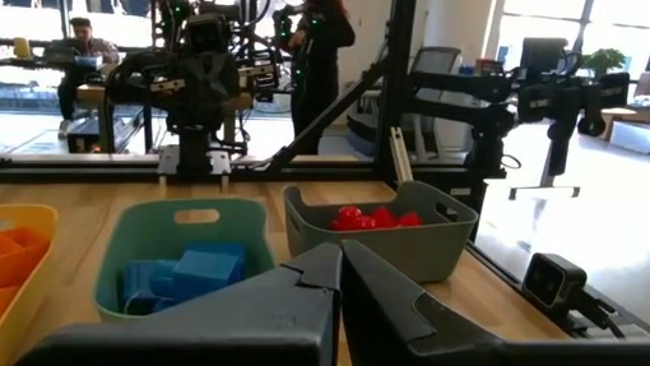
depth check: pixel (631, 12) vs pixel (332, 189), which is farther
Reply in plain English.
It's pixel (631, 12).
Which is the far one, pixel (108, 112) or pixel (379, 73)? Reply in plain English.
Pixel (108, 112) is deeper.
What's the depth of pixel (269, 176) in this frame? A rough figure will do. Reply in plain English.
Roughly 0.77 metres from the viewpoint.
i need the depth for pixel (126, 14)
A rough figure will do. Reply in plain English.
Close to 3.39 metres.
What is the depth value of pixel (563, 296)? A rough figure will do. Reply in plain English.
0.42 metres.
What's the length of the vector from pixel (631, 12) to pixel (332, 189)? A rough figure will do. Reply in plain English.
Looks like 5.36 metres.
